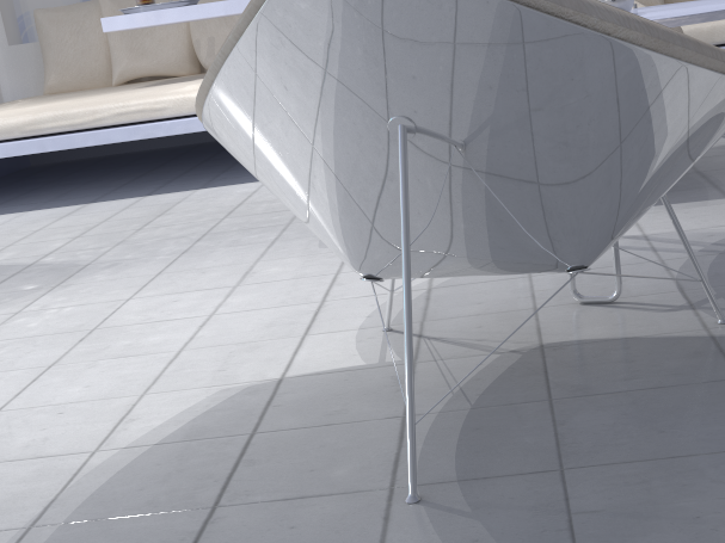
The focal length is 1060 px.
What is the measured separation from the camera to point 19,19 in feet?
21.4

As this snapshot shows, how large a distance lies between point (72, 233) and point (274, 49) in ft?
8.73

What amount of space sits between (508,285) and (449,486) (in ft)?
3.16

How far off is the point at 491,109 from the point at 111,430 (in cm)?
89

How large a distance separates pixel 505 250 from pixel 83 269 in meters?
1.97

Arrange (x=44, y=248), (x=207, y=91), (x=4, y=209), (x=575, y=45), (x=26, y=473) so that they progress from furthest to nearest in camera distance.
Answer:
(x=4, y=209), (x=44, y=248), (x=26, y=473), (x=207, y=91), (x=575, y=45)

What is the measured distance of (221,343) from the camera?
7.27 feet

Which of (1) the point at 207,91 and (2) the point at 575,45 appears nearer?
(2) the point at 575,45

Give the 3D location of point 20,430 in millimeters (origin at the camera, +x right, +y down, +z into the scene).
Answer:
(-591, 276, 1890)

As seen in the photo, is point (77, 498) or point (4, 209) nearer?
point (77, 498)

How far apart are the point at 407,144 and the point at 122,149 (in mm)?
5289

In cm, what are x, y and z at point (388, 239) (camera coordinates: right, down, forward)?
(4, -5, 157)

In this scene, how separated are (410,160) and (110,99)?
11.3 ft

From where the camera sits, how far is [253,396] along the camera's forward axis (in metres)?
1.86

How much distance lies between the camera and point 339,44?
52.1 inches

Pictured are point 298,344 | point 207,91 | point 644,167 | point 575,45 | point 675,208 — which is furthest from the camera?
point 675,208

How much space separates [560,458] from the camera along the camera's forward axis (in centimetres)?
142

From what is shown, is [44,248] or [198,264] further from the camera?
[44,248]

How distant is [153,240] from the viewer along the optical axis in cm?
349

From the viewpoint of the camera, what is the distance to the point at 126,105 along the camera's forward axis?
4.35 meters

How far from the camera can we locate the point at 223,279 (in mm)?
2780

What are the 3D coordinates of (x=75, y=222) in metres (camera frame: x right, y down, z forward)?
(-1.08, -0.18, 4.10)

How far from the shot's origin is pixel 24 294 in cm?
298
